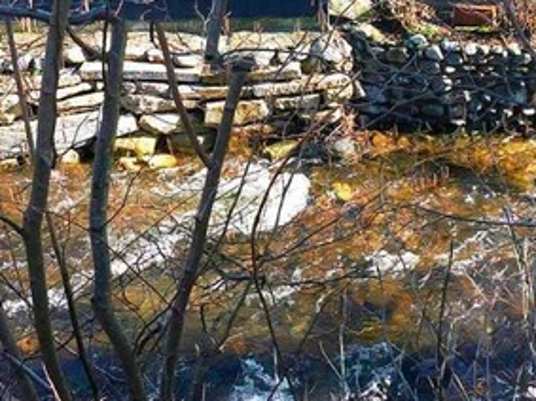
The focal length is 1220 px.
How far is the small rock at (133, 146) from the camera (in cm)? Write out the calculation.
Endpoints: (114, 146), (156, 146)
Real size ≈ 32.3 cm
Size in pixels = 156 - 114 = 42 px
Distance = focal length · real size / size in pixels = 1220 · 32.3 / 42 = 938.2 cm
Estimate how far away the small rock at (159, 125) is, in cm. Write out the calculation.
Endpoints: (138, 124), (180, 123)
Real size ≈ 33.3 cm
Size in pixels = √((180 - 138)² + (124 - 123)²) = 42 px
Distance = focal length · real size / size in pixels = 1220 · 33.3 / 42 = 967.3 cm
